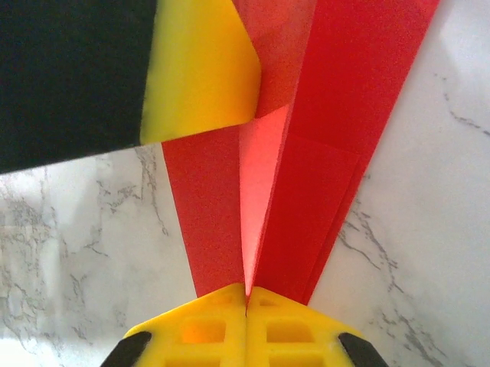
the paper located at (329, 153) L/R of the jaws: right
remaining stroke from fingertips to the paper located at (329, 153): 1.3 cm
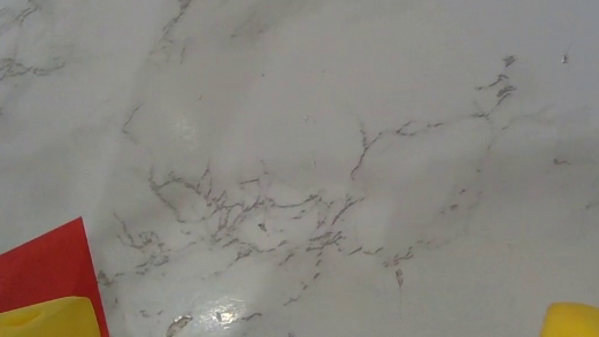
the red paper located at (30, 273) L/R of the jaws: left
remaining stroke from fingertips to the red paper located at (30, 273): 9.4 cm
